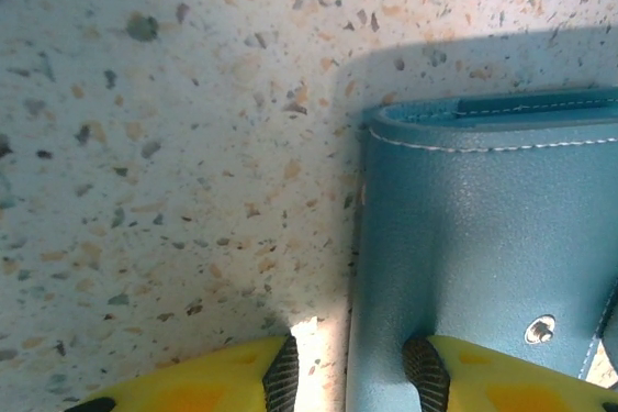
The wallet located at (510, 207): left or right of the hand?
Right.

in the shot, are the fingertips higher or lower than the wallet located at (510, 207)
Lower.

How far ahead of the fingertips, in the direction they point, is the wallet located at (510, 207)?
Roughly 0.6 centimetres.

